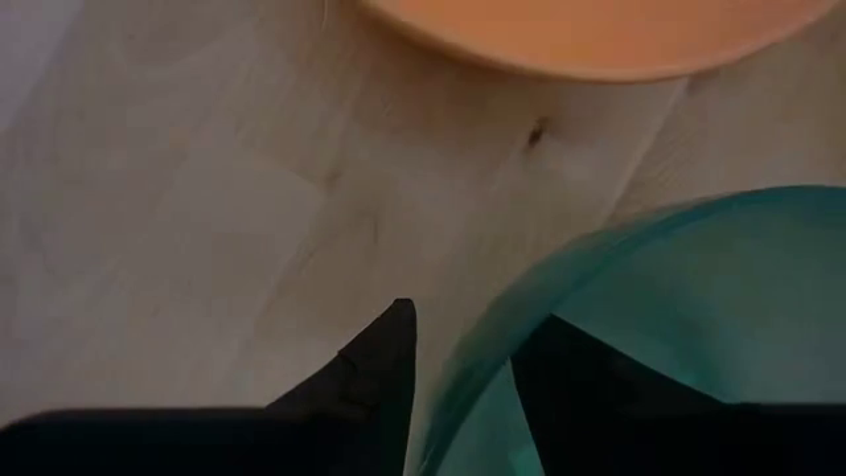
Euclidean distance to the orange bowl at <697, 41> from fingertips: 0.088 metres
